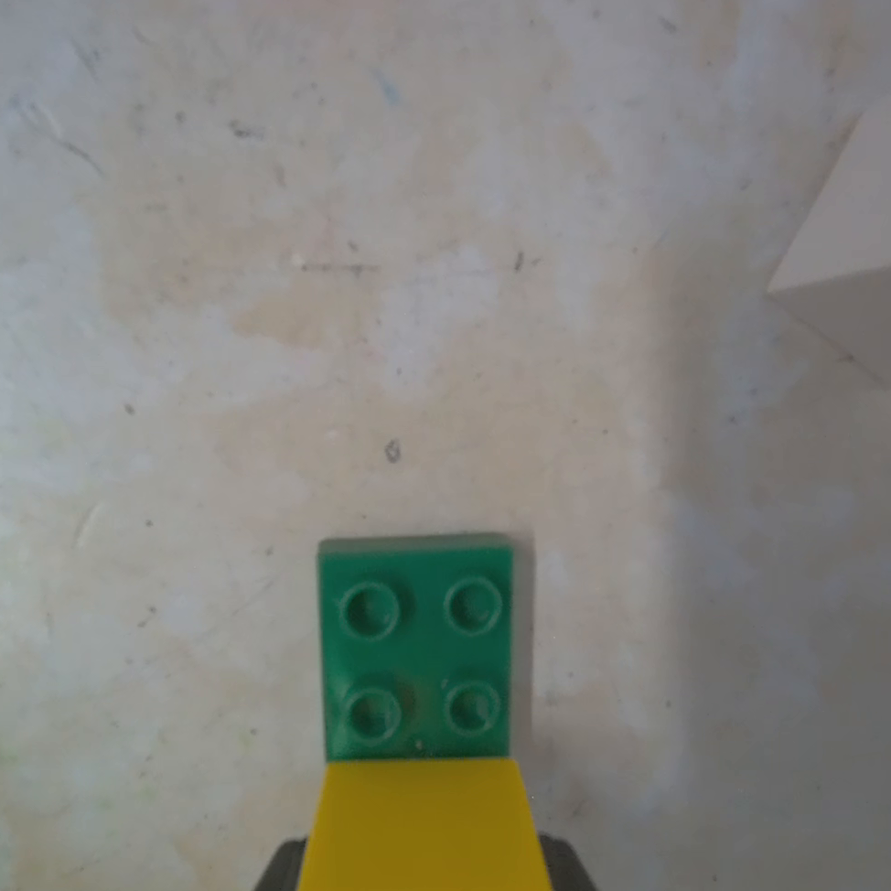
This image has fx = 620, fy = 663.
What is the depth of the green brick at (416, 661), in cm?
9.0
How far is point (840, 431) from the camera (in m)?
0.110
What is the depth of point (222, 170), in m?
0.090
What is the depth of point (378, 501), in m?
0.102
